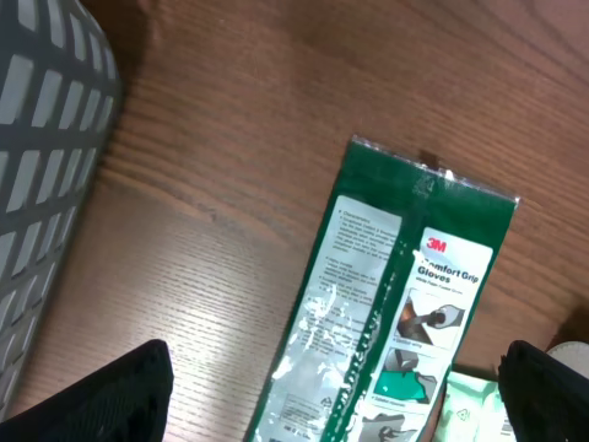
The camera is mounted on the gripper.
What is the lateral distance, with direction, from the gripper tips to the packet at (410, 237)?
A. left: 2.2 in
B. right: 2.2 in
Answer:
B
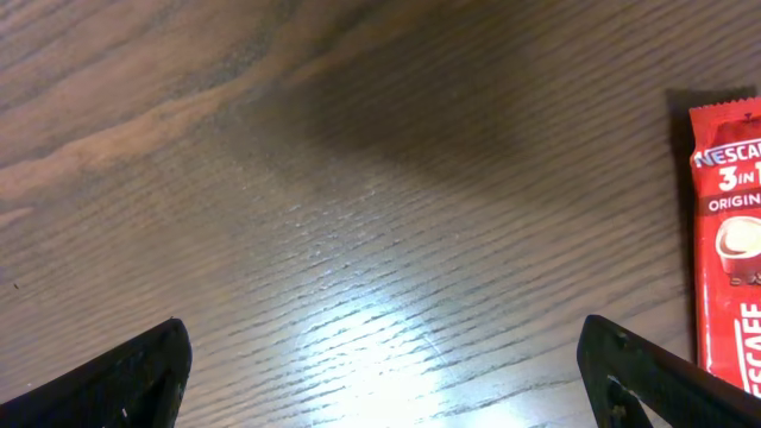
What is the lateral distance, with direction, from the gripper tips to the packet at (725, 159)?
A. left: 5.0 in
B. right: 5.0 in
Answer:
B
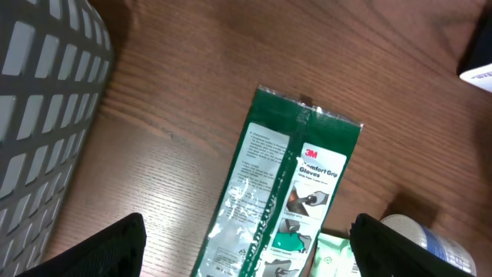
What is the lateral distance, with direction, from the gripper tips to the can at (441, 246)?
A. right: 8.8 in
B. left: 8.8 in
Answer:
A
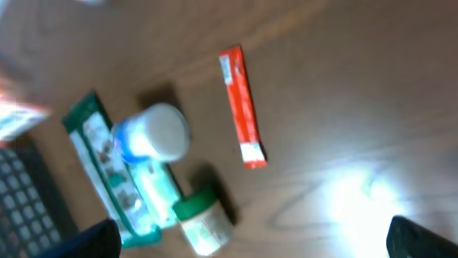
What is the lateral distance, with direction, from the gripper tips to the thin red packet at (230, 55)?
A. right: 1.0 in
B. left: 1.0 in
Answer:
B
